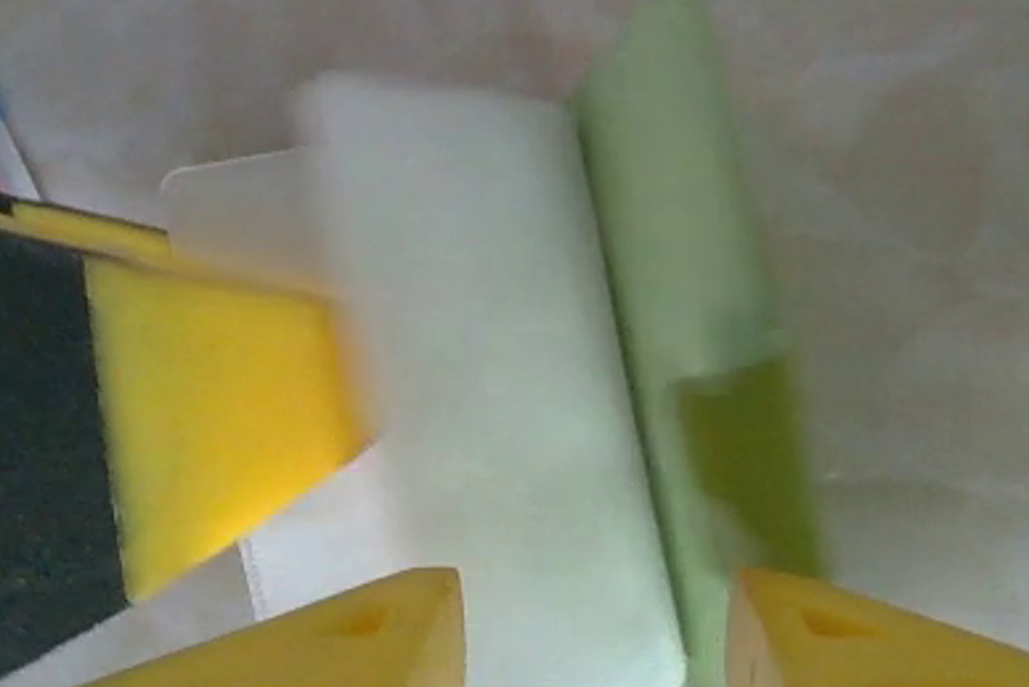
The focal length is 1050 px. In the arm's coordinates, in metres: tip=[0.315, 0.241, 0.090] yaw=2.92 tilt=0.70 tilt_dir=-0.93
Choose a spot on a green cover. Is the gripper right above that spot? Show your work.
Green cover: at (682, 242)
Going straight down, the gripper lands at: (872, 448)
Offset right in the image: about -0.032 m
Offset up in the image: about 0.031 m
Image right, in the arm's axes = (cos(yaw), sin(yaw)) = (cos(2.92), sin(2.92)) = (-0.976, 0.220)
Image up, in the arm's axes = (-sin(yaw), cos(yaw)) = (-0.220, -0.976)
Move = offset right * image right + offset up * image up = -0.032 * (-0.976, 0.220) + 0.031 * (-0.220, -0.976) = (0.024, -0.037) m
Goal = tip + move = (0.315, 0.241) + (0.024, -0.037) = (0.339, 0.204) m
Length of the move = sqrt(0.024^2 + (-0.037)^2) = 0.044 m
Lined up (within 0.02 m)? 0.044 >= 0.02, so no
